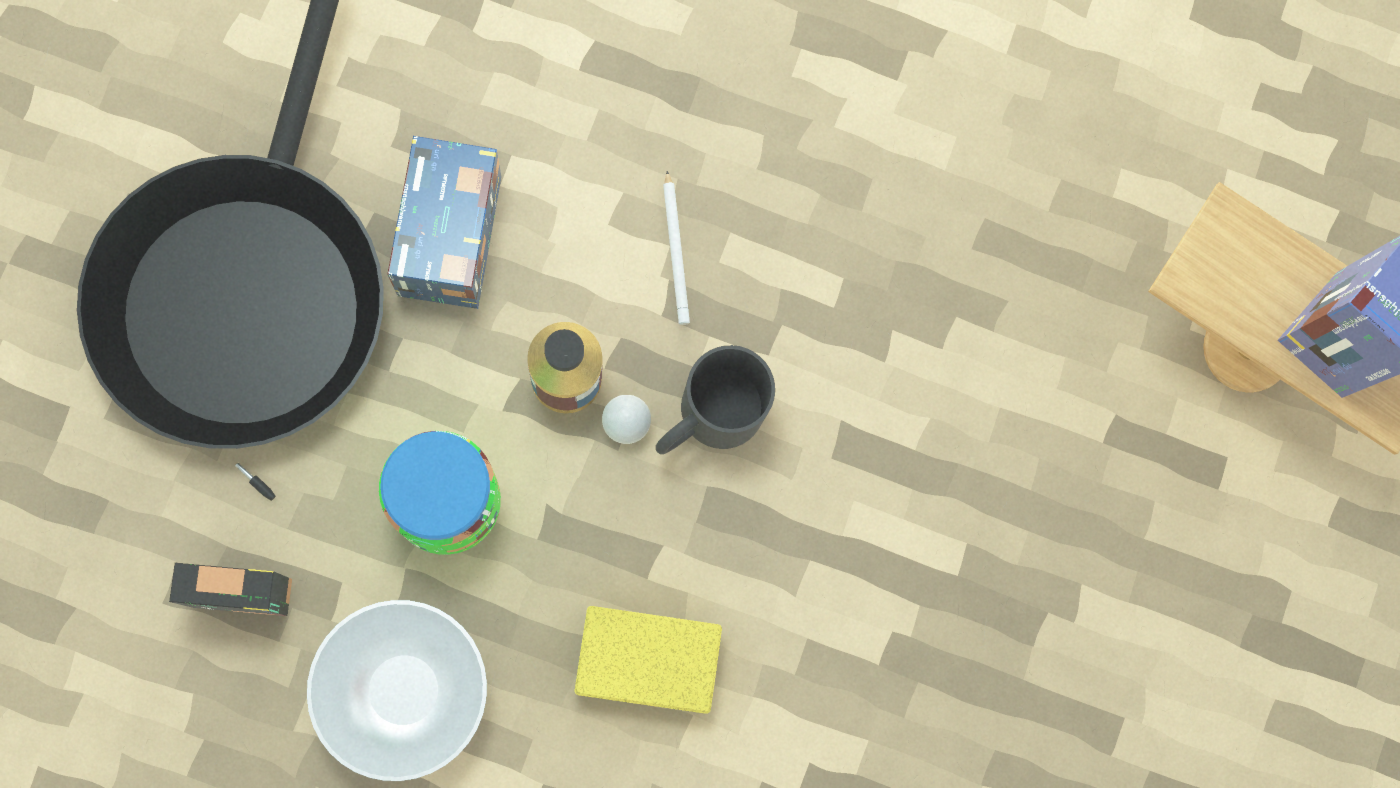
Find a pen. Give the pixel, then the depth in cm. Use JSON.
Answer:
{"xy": [676, 251], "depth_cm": 142.8}

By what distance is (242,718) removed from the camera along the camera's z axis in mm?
1349

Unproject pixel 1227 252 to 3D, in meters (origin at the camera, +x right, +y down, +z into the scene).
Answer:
(0.409, -0.110, 1.331)

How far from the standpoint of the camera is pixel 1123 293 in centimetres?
145.5

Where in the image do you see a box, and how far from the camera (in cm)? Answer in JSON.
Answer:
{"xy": [230, 589], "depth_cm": 128.6}

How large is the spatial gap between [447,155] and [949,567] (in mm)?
525

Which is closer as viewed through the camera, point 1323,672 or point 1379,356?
point 1379,356

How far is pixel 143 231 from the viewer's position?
1395mm

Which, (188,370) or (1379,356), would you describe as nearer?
(1379,356)

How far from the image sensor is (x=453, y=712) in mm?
1348

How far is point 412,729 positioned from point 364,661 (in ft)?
0.215

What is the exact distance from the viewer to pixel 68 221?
1.410 meters

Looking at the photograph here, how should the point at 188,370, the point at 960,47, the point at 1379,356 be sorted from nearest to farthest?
the point at 1379,356 < the point at 188,370 < the point at 960,47

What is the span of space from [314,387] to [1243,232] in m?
0.748

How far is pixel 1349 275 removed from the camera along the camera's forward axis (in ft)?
4.183

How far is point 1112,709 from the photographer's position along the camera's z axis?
1392mm

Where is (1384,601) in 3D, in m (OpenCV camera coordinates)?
(0.567, 0.172, 1.422)

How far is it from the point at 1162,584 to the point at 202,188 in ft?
2.792

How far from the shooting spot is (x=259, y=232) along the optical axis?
141.5 centimetres
